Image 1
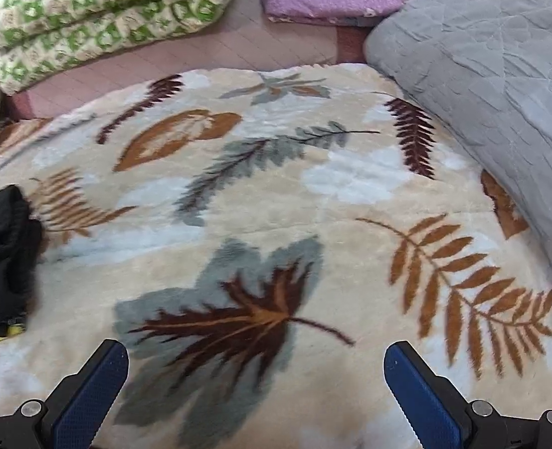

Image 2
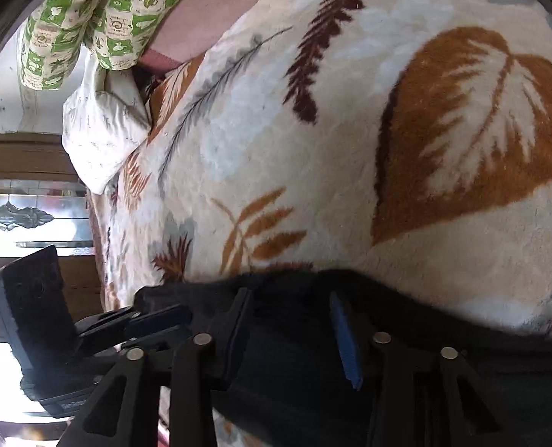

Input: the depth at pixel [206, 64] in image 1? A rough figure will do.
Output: 50 centimetres or so.
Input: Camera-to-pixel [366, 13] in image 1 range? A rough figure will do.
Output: Depth: 44 centimetres.
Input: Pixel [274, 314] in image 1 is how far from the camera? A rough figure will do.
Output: Roughly 18 centimetres.
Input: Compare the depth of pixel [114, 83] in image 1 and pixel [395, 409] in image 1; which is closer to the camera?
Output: Pixel [395, 409] in image 1 is closer to the camera.
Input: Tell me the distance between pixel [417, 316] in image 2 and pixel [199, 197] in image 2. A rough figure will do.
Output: Somewhere around 21 centimetres.
